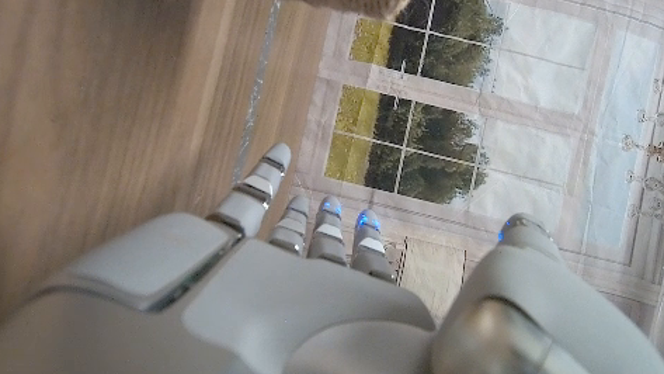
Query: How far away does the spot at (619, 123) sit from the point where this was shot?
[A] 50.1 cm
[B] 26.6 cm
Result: [A]
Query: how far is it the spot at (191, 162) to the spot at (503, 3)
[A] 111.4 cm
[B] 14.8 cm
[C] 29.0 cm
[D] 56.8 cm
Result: [D]
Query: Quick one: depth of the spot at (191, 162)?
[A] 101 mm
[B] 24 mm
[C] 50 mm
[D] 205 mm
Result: [D]
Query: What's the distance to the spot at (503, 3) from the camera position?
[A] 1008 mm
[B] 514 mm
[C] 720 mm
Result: [B]
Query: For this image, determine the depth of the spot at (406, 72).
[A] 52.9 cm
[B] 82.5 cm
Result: [A]
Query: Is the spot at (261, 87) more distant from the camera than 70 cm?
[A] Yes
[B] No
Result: [B]
